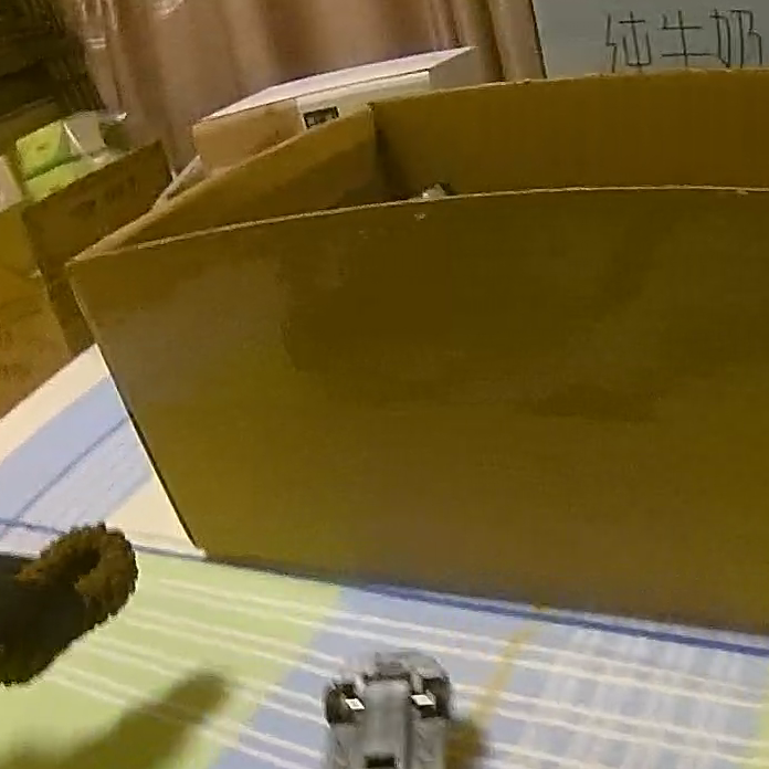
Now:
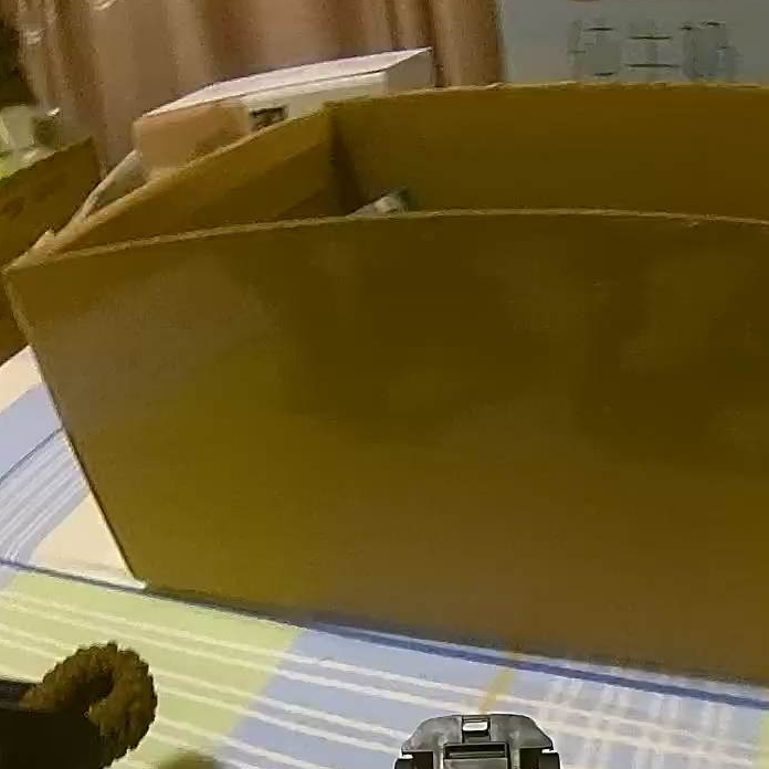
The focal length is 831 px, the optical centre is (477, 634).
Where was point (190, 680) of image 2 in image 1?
[241, 634]
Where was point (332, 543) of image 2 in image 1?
[369, 505]
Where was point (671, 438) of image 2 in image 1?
[663, 395]
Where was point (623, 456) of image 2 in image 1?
[622, 414]
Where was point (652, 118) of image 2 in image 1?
[676, 105]
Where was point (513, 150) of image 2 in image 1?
[547, 141]
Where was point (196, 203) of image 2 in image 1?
[245, 201]
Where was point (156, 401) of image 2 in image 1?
[207, 379]
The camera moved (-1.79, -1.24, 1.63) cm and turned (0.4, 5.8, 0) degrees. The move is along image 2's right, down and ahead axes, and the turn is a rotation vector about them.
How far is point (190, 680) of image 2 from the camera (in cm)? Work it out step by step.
Same point in image 1: (241, 634)
Lens distortion: too large to triangulate
Depth by eye ≈ 25.3 cm
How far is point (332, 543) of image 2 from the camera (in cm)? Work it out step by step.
Same point in image 1: (369, 505)
Lens distortion: small
With the camera's turn undone = (369, 505) rotated by (-0.4, -5.8, 0) degrees = (282, 509)
Shift in x = 282 − 332 = -50 px
Pixels from centre = 282 − 477 = -195 px
Depth = (focal length × move right − pixels from centre × move ahead) / shift = (831 × (-1.79) − (-195) × 1.63) / (-50) = (-1487.49 − (-317.85)) / (-50) = -1169.64 / (-50) = 23.4 cm
